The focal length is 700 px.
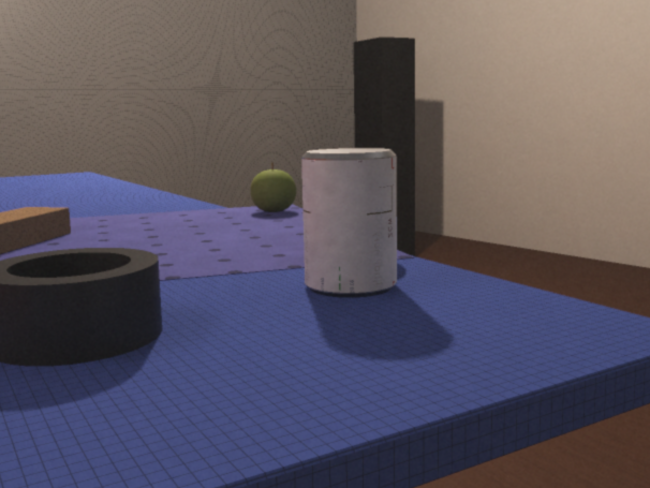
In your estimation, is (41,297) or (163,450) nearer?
(163,450)

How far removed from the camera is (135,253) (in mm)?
473

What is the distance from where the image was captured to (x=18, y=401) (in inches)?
13.76

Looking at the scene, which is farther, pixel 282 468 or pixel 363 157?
pixel 363 157

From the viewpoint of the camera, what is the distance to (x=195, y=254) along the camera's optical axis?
2.313ft

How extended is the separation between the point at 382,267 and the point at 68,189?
40.69 inches

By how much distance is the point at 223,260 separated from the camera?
0.676 metres

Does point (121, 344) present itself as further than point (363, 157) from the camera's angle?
No

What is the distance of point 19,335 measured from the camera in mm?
396

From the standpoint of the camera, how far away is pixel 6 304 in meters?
0.395

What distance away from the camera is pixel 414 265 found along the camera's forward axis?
641 mm

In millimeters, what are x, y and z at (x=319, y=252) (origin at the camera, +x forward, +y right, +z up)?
(533, -5, -6)

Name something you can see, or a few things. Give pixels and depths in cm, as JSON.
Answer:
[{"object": "can", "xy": [350, 221], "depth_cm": 51.9}, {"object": "box", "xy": [4, 231], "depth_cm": 73.0}]

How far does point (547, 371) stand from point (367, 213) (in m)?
0.189

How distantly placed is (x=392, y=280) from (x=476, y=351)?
0.142 metres

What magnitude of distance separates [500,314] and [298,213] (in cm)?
52.3

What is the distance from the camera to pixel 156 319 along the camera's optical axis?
0.444m

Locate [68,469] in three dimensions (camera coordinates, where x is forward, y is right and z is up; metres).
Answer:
(0.282, -0.104, -0.091)
